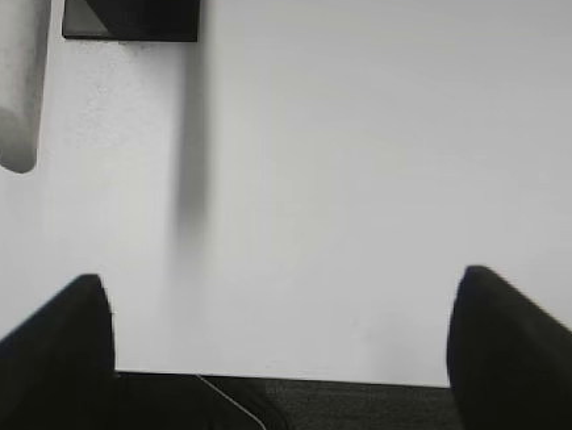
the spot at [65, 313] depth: 4in
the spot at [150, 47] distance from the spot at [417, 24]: 6in
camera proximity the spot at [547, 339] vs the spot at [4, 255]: The spot at [547, 339]
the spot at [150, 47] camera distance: 15in
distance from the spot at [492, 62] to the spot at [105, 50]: 9in
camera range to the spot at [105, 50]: 15in
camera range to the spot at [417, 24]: 15in
